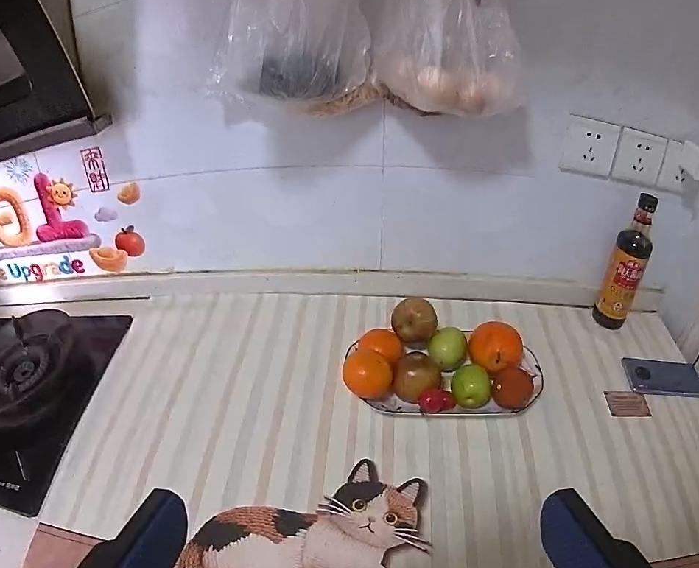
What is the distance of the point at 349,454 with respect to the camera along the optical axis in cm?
51.6

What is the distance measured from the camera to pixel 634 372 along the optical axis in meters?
0.605

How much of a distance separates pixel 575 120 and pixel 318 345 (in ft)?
1.680

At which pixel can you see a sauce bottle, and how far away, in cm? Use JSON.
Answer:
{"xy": [624, 273], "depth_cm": 63.6}

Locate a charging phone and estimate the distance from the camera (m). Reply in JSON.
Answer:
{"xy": [663, 375], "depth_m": 0.598}

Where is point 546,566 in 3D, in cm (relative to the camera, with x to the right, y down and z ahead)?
(21.4, 29.5, 38.1)

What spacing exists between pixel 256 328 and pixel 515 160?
0.475 meters

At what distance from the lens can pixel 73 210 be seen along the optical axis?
2.304ft

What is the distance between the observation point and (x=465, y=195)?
0.665 m

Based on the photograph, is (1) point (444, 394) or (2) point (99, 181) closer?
(1) point (444, 394)

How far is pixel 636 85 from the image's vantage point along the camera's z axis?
0.518m

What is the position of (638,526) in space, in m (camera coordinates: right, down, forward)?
(0.352, 0.276, 0.403)

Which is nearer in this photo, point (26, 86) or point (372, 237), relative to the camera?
point (26, 86)

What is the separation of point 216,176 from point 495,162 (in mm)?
417

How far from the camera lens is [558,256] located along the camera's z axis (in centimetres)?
71.0

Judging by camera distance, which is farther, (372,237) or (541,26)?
(372,237)

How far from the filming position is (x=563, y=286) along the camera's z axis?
734 millimetres

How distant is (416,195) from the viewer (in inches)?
26.45

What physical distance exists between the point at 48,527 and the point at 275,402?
357mm

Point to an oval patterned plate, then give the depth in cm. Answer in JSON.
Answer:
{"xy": [535, 393], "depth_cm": 55.5}
